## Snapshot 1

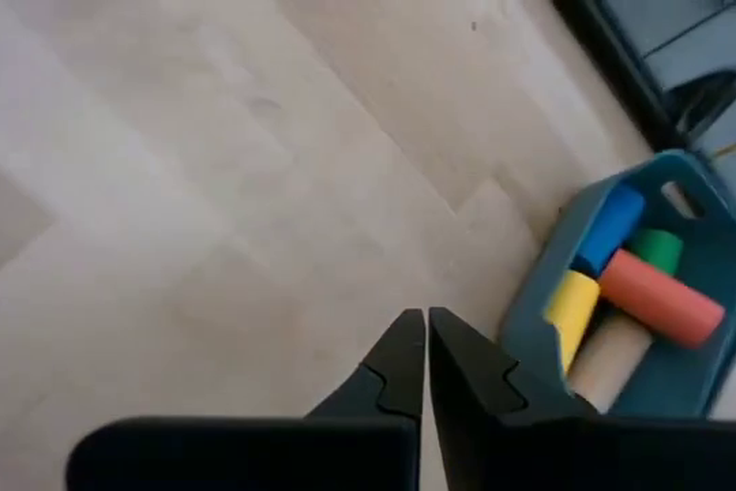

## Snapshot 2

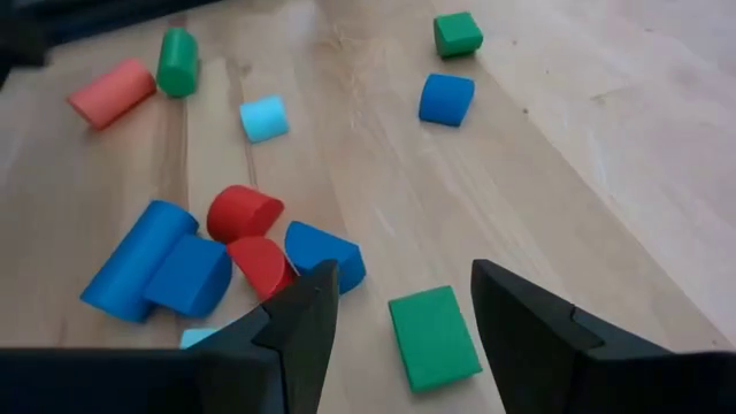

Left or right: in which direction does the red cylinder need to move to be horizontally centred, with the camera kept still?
right
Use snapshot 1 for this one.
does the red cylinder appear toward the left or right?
right
